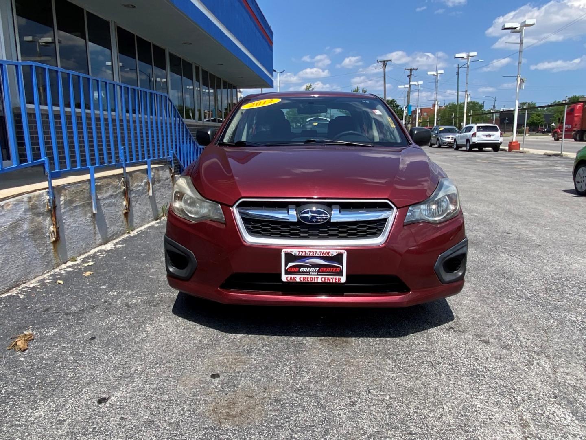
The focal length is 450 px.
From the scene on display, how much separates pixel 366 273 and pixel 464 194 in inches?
278

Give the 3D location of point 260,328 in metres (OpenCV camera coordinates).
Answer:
(-0.21, 0.69, 2.86)

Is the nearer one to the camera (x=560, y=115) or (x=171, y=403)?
(x=171, y=403)

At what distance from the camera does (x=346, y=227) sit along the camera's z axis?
8.20 feet

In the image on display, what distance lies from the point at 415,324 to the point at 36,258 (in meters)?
3.01

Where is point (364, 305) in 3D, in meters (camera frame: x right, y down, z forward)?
(0.41, 0.48, 2.52)

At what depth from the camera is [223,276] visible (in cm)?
255

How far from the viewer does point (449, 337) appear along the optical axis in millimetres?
2789

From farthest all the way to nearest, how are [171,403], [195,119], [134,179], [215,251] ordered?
1. [195,119]
2. [134,179]
3. [215,251]
4. [171,403]

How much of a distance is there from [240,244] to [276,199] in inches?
12.6

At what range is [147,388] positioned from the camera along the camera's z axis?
222 cm

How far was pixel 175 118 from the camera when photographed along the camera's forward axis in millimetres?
7133

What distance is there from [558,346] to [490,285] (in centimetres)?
105

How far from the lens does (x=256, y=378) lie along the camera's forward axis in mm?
2326

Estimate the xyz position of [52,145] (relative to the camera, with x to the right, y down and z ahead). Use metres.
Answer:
(-2.15, -0.67, 4.00)

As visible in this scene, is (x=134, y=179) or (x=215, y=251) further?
(x=134, y=179)

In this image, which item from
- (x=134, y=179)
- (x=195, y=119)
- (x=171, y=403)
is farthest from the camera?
(x=195, y=119)

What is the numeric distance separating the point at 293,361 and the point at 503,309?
1671 mm

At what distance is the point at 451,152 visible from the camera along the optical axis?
25.7 m

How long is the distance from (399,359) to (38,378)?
1921mm

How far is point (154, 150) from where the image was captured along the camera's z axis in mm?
6125

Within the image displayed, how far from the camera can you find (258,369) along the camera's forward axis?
2398 mm

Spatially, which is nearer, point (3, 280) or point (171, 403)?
point (171, 403)
